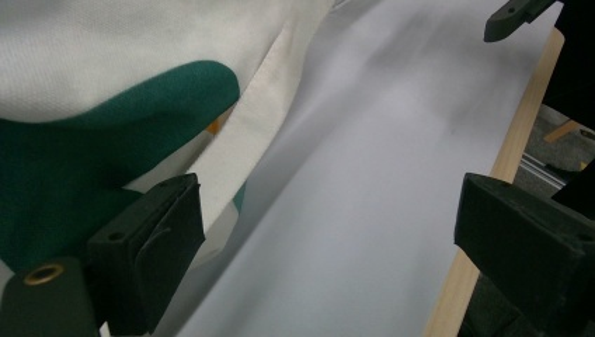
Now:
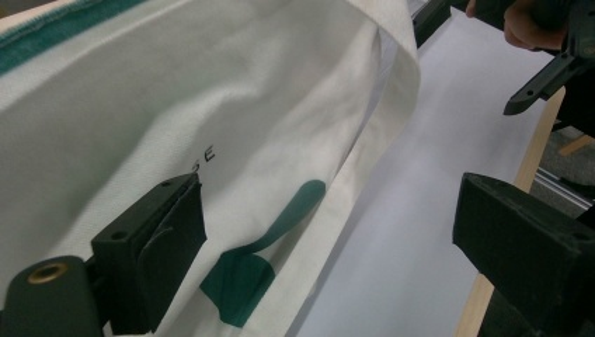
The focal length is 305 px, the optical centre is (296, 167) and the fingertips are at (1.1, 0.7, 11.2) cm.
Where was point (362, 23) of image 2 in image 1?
out of view
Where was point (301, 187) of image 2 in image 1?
[185, 64]
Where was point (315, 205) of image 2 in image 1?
[223, 111]
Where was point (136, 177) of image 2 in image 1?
out of view
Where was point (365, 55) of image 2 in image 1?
out of view
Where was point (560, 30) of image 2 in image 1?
out of view
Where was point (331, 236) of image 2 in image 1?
[248, 158]
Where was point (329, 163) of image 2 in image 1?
[244, 48]
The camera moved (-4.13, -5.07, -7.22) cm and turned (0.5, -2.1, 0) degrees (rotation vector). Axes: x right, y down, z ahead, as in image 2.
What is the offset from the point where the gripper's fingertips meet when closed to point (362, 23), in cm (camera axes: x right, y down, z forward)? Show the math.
Same point in image 1: out of view, so can't triangulate
Depth by eye ≈ 21.3 cm
Right of the camera ≈ 4.7 cm
Down from the camera ≈ -10.2 cm
Offset = (right, down, depth) - fingertips = (4.7, -10.2, 21.3) - (1.1, 0.7, 11.2) = (3.6, -10.9, 10.1) cm
If I closed now, would that point be between the fingertips? no
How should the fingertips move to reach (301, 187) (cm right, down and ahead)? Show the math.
Same point in image 1: (185, 64)
Lens distortion: small
With the camera's turn undone = (185, 64) rotated by (-0.5, 2.1, 0) degrees = (198, 68)
Parallax in y = 68 - 187 = -119 px
Pixels from centre = 68 - 167 = -99 px
Depth = (focal length × move down - pixels from centre × move ahead) / parallax = (305 × (-5.07) - (-99) × (-7.22)) / (-119) = (-1546.35 - 714.78) / (-119) = -2261.13 / (-119) = 19.0 cm
Right of the camera = (x - centre x) × depth / focal length = (301 - 296) × 19.0 / 305 = 0.3 cm
Down from the camera = (y - centre y) × depth / focal length = (187 - 167) × 19.0 / 305 = 1.2 cm
Offset = (right, down, depth) - fingertips = (0.3, 1.2, 19.0) - (1.1, 0.7, 11.2) = (-0.8, 0.5, 7.8) cm
If I closed now, would that point be between the fingertips? no
